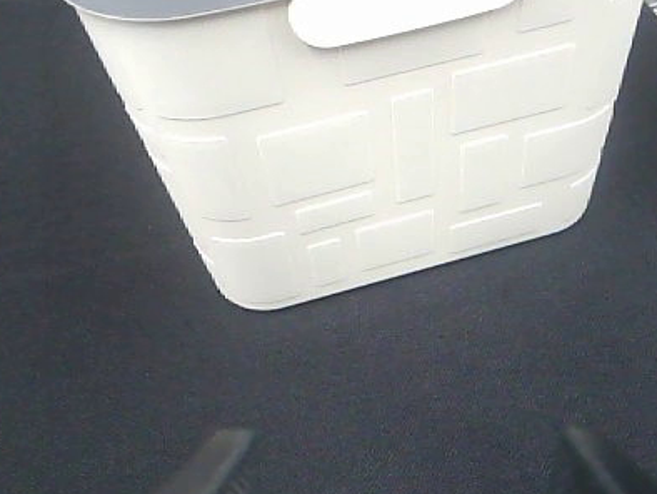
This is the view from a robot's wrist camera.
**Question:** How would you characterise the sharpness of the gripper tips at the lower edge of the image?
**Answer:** Blurred and out of focus

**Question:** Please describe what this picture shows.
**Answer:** The picture shows a white plastic bin with a raised rectangular pattern standing on a dark surface, with the blurred tips of a gripper visible at the bottom edge.

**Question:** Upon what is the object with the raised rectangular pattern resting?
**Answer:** A dark, fabric-like surface

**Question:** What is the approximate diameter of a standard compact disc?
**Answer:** A standard compact disc is approximately 12 centimetres in diameter.

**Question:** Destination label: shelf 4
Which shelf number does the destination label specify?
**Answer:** The destination label specifies shelf 4.

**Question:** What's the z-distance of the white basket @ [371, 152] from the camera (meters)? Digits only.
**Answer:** 0.328

